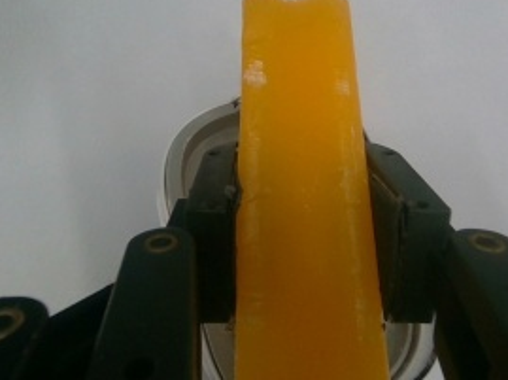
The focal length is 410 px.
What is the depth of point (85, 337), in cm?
6.4
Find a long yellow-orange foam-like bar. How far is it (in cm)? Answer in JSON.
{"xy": [310, 335], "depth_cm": 7.6}
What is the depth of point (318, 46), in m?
0.10
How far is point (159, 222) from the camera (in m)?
0.21
